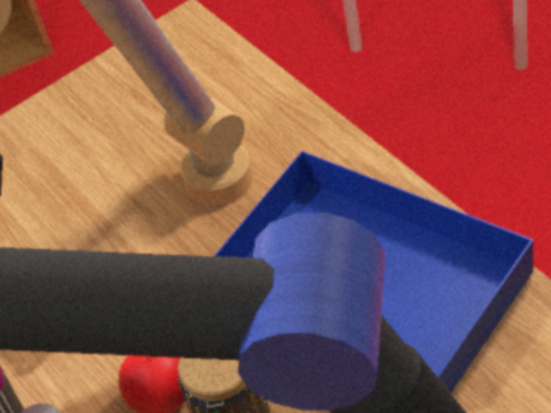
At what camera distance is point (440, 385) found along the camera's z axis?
34.93 inches

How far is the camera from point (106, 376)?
59.11 inches

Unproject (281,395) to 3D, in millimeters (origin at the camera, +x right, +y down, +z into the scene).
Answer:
(4, 120, 846)

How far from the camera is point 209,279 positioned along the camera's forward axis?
824 millimetres

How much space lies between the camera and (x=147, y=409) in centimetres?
141.4

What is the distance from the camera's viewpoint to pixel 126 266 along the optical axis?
827mm

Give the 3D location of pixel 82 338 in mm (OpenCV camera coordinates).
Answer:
(-120, 82, 821)

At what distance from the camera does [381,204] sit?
5.205 feet

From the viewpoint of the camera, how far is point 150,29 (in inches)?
56.01

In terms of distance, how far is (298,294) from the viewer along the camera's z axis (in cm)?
81.1

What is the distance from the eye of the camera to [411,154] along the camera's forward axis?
286.6 centimetres

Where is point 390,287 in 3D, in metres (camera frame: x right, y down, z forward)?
(0.130, 0.092, 1.520)
